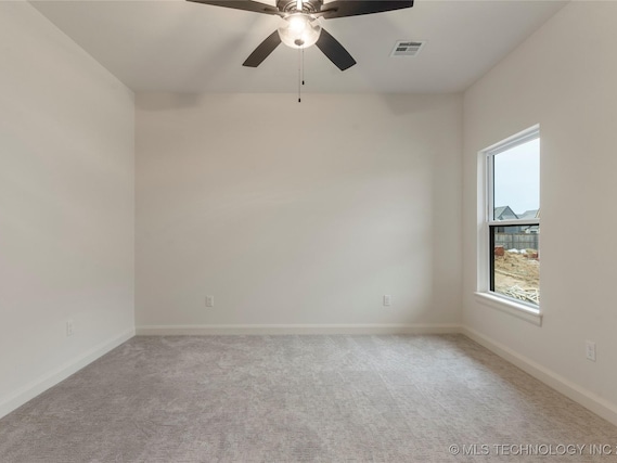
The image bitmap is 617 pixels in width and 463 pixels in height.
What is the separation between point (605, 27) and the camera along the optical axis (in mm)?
1961

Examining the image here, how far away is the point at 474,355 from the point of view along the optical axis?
2.96 meters

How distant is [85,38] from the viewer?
2.50 metres

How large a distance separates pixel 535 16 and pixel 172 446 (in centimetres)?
383

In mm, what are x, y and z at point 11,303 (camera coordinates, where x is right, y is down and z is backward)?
(-2034, 489, -1986)

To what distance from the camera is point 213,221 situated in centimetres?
356

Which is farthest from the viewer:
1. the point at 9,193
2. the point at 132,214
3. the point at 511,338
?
the point at 132,214

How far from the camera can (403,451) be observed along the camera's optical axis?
64.3 inches

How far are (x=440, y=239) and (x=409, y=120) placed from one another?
1.48 meters

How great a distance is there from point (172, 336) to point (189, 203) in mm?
1582

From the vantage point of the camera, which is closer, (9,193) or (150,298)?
(9,193)

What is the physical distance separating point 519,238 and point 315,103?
261 centimetres

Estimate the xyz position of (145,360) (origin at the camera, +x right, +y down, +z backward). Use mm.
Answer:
(-1545, 1222, -2788)

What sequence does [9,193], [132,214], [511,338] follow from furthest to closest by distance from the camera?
1. [132,214]
2. [511,338]
3. [9,193]

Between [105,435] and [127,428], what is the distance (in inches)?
4.4

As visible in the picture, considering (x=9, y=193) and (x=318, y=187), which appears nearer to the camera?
(x=9, y=193)

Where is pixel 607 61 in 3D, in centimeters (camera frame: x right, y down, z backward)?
(189, -108, -195)

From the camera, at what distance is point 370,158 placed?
3647mm

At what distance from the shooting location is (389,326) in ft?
11.8

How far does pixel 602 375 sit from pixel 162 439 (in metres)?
2.77

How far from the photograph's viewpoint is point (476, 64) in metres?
3.01

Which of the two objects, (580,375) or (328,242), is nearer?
(580,375)

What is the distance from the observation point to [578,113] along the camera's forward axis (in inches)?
84.4
